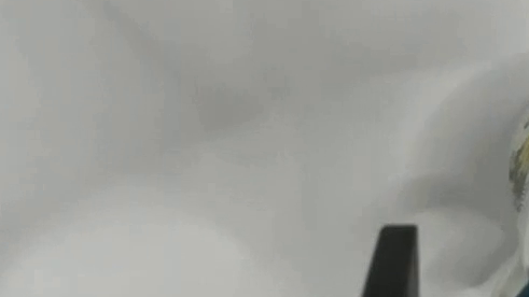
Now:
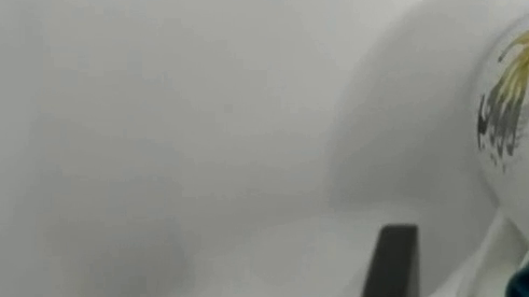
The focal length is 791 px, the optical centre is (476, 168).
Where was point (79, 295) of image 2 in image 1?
[236, 278]
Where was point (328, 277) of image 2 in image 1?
hidden
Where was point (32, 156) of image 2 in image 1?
[205, 189]
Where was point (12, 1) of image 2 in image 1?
[190, 90]
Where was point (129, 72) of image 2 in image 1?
[266, 133]
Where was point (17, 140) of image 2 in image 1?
[195, 179]
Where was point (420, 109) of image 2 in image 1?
[471, 153]
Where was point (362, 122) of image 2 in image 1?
[428, 163]
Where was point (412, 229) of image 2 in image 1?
on the gripper
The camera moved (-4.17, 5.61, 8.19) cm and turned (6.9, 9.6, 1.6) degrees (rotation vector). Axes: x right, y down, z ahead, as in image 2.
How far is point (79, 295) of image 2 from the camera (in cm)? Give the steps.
Same point in image 1: (236, 278)
Lens distortion: small
Corrected for the turn = (236, 278) rotated by (-6.9, -9.6, -1.6) degrees = (78, 398)
Parallax in y = 398 - 295 = 103 px
Pixels from centre = 398 - 168 = 230 px
Depth = (focal length * move down - pixels from centre * move ahead) / parallax = (791 * 5.61 - 230 * 8.19) / 103 = (4437.51 - 1883.7) / 103 = 2553.81 / 103 = 24.8 cm
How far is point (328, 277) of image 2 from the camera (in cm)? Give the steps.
Same point in image 1: hidden, so can't triangulate
Estimated depth: about 26.7 cm
